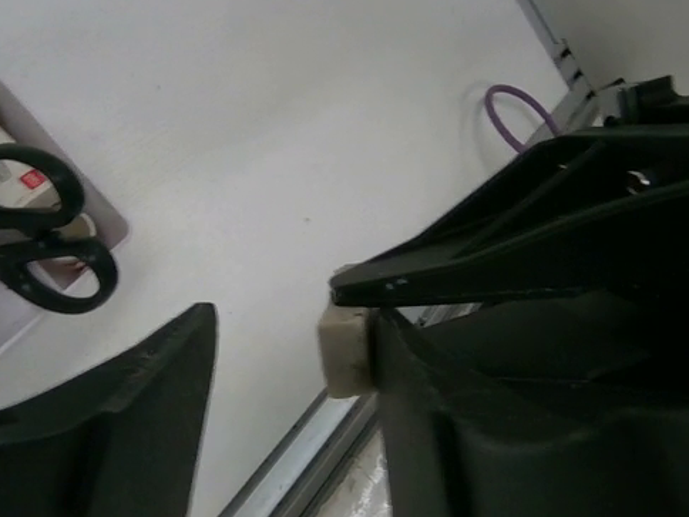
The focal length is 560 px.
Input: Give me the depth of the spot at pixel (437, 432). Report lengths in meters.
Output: Estimated at 0.073 meters.
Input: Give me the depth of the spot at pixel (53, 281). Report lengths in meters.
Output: Estimated at 0.212 meters.
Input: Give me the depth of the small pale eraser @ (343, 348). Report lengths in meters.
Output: Estimated at 0.137 meters.
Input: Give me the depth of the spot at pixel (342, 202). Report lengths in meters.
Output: Estimated at 0.408 meters.
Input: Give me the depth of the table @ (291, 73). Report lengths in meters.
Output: Estimated at 0.398 meters.
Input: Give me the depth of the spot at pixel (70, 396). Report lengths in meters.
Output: Estimated at 0.082 meters.
